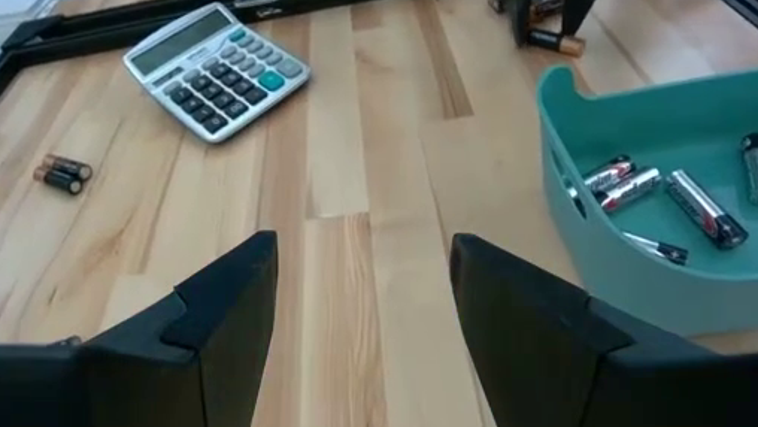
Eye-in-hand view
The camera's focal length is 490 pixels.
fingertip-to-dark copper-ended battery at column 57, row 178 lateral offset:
Left by 238 mm
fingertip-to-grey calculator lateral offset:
Left by 124 mm
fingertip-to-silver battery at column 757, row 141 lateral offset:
Right by 248 mm
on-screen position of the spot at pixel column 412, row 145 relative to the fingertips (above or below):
Above
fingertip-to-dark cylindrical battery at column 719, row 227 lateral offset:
Right by 202 mm
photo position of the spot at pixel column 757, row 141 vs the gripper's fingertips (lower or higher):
Higher
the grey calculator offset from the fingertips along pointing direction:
368 mm
